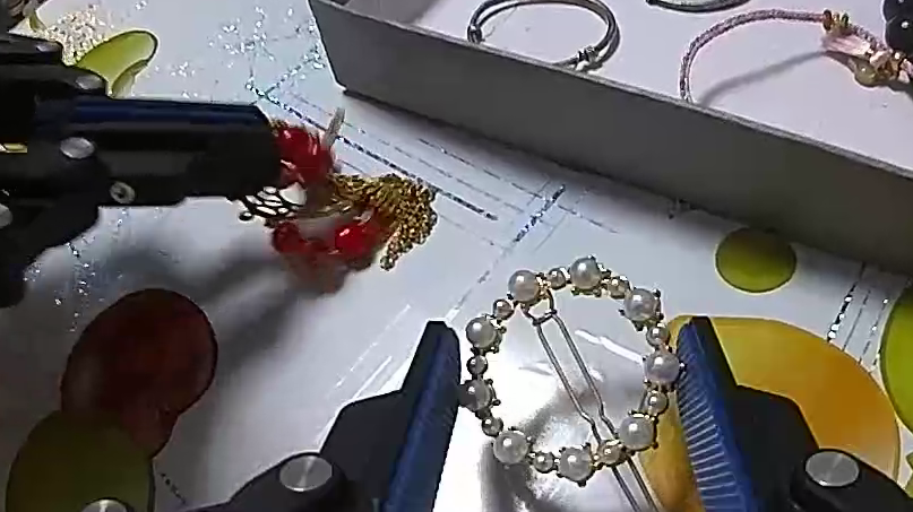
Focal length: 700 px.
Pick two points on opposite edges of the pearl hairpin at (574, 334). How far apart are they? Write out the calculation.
Physical size ≈ 4.1 cm
Edge pixels: (556, 473), (585, 257)
Size in pixels = √((585 - 556)² + (473 - 257)²) = 218 px
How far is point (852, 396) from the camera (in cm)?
13.5
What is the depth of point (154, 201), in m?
0.133
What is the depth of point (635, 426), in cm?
11.7
